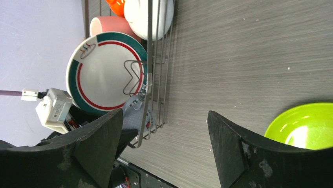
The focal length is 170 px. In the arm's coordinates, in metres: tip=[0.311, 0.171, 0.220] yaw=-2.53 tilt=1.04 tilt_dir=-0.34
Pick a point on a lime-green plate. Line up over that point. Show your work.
Lime-green plate: pixel (302, 125)
Spot straight below the gripper: (248, 96)
Error right in the picture ~ 0.077 m
Error up in the picture ~ -0.037 m
Picture right, in the arm's axes = (cos(yaw), sin(yaw)) = (cos(-2.53), sin(-2.53)) = (-0.819, -0.574)
Picture up, in the arm's axes = (-sin(yaw), cos(yaw)) = (0.574, -0.819)
Move = error right * picture right + error up * picture up = 0.077 * (-0.819, -0.574) + (-0.037) * (0.574, -0.819) = (-0.084, -0.014) m
Target = tip + move = (0.311, 0.171) + (-0.084, -0.014) = (0.227, 0.157) m
Length of the move = sqrt((-0.084)**2 + (-0.014)**2) = 0.085 m
Lined up before the move (within 0.02 m)? 0.085 >= 0.02, so no
